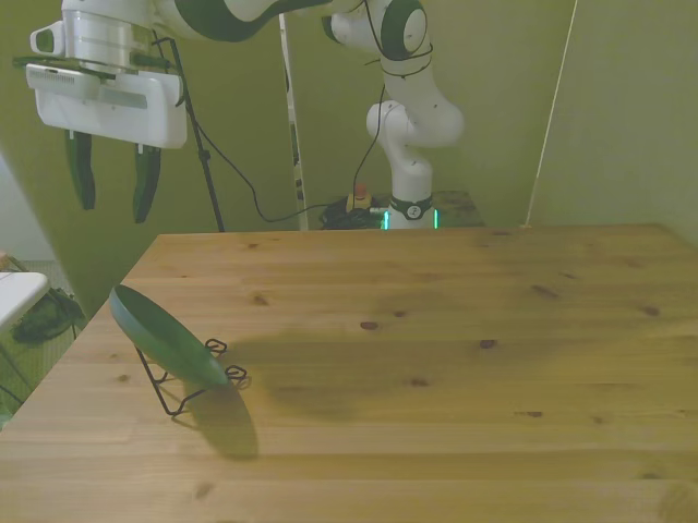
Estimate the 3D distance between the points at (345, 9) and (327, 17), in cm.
5.7
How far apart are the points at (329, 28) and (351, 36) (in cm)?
5.6
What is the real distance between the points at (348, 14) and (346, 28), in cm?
2.7
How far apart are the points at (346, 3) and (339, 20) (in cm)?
10.4
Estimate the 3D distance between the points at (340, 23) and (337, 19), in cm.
1.0
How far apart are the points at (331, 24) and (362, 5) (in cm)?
9.0
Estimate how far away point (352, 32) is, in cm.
79.2
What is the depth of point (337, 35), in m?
0.833
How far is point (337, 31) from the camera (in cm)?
82.0
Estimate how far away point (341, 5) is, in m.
0.697
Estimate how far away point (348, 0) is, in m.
0.691
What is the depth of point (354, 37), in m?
0.801
